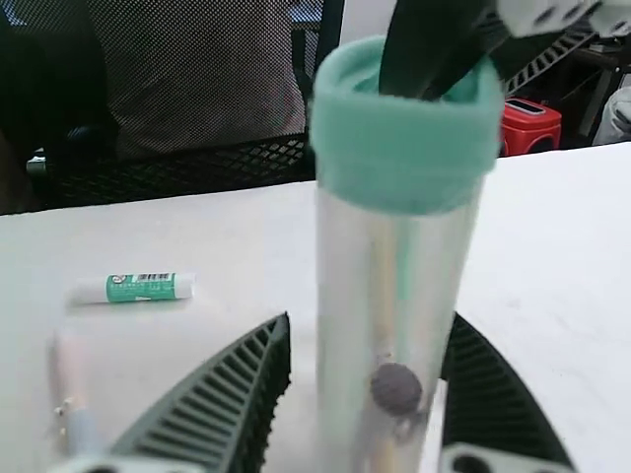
The camera is separated from point (148, 437) by 8.7 centimetres.
The camera is separated from point (245, 401) by 9.8 centimetres.
The camera is separated from point (624, 451) by 23.3 centimetres.
The camera is separated from point (190, 444) by 8.6 centimetres.
The camera is separated from point (255, 400) by 9.9 centimetres.
The camera is separated from point (501, 407) by 9.7 centimetres.
The distance from the camera to point (499, 415) comes out to 9.5 centimetres.
